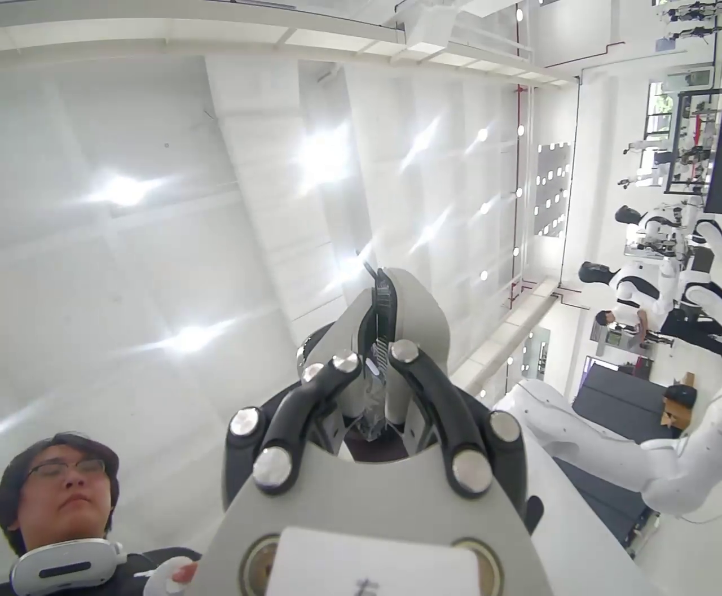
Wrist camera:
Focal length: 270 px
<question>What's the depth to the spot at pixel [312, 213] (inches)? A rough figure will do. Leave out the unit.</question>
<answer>188</answer>
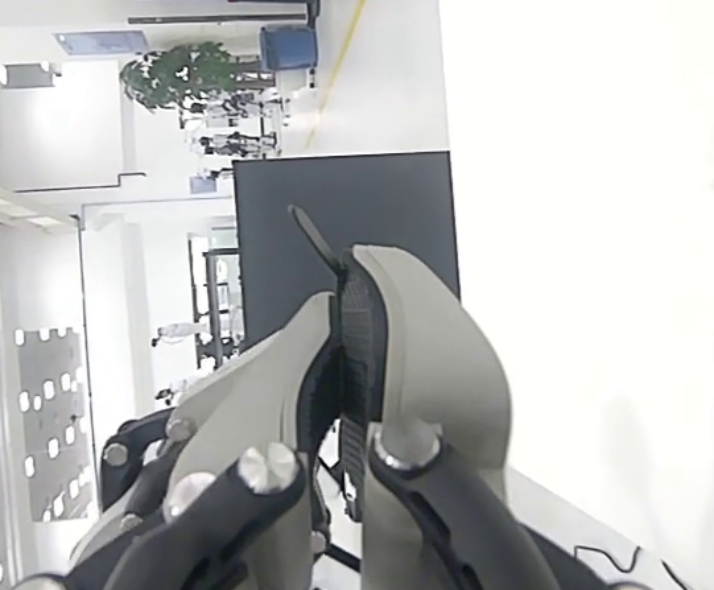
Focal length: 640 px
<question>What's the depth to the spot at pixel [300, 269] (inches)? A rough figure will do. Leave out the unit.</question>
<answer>68</answer>
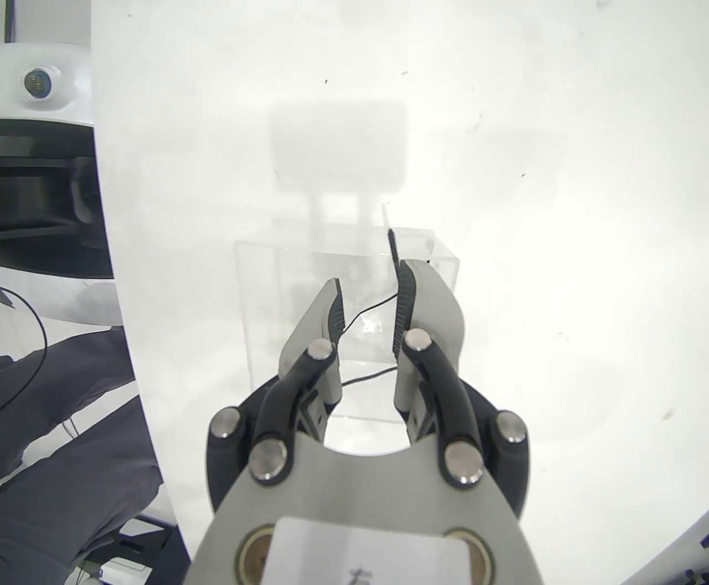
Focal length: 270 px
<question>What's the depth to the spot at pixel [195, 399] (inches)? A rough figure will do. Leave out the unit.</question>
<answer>7</answer>
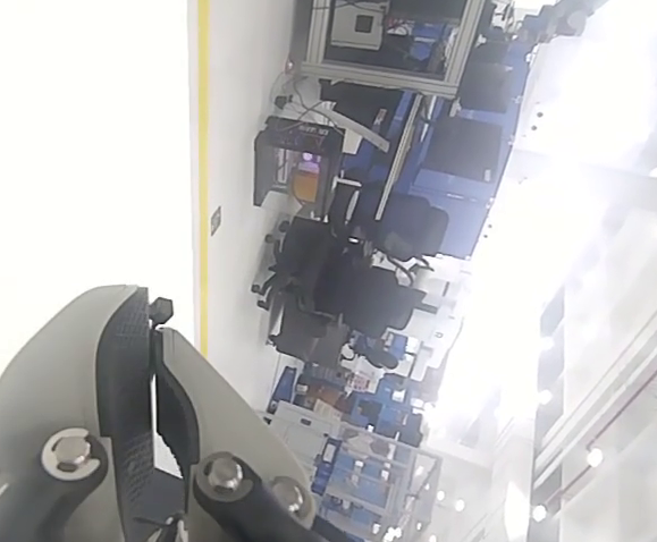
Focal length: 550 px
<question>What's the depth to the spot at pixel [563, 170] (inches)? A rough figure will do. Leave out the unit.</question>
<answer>311</answer>
